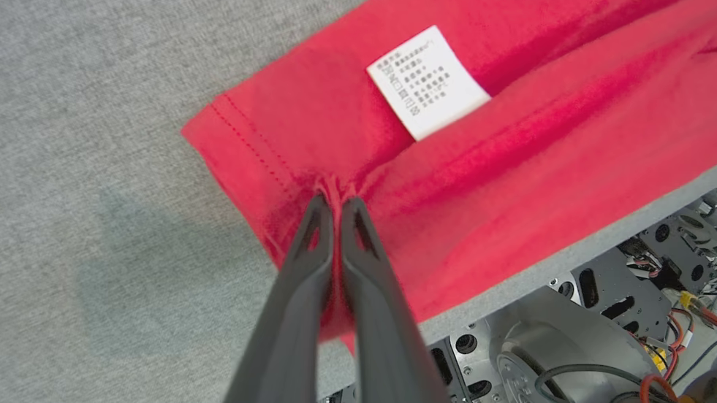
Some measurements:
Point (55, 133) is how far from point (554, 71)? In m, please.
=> 0.181m
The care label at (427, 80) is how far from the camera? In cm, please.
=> 13.0cm
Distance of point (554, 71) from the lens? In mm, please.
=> 140mm
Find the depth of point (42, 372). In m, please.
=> 0.130m
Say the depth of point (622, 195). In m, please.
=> 0.173m
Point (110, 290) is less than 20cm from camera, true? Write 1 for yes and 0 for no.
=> 1
